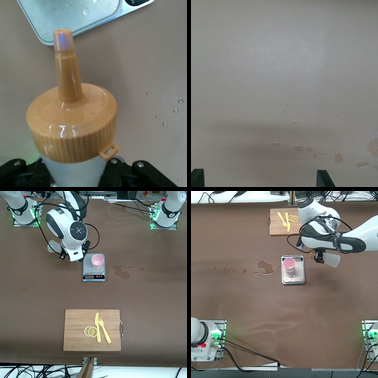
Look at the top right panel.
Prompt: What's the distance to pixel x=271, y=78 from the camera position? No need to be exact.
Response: about 60 cm

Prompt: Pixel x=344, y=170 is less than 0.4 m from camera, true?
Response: nope

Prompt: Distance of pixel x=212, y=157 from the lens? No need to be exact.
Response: about 61 cm

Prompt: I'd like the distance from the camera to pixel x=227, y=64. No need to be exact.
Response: about 59 cm

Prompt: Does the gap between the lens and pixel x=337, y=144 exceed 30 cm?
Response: yep

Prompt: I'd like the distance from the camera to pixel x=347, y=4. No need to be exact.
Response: about 59 cm

